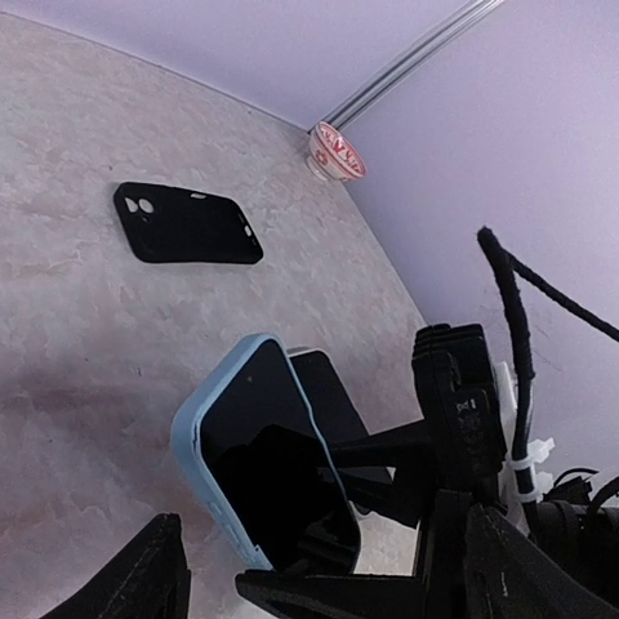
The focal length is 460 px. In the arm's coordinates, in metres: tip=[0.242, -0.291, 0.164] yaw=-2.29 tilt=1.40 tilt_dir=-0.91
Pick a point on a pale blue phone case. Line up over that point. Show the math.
Pale blue phone case: pixel (185, 439)
Spot straight below the gripper: (82, 596)
Error right in the image ≈ -0.014 m, ignoring height (the point only appears right of the landing spot because of the viewpoint)
Error up in the image ≈ 0.041 m
Image right, in the arm's axes = (cos(yaw), sin(yaw)) = (cos(-2.29), sin(-2.29)) = (-0.659, -0.752)
Image up, in the arm's axes = (-sin(yaw), cos(yaw)) = (0.752, -0.659)
Move = error right × image right + error up × image up = -0.014 × (-0.659, -0.752) + 0.041 × (0.752, -0.659) = (0.040, -0.016) m
Target = tip + move = (0.242, -0.291) + (0.040, -0.016) = (0.282, -0.307) m
Length of the move = √(0.040² + (-0.016)²) = 0.043 m
Lined up before moving (within 0.02 m)? 0.043 ≥ 0.02, so no
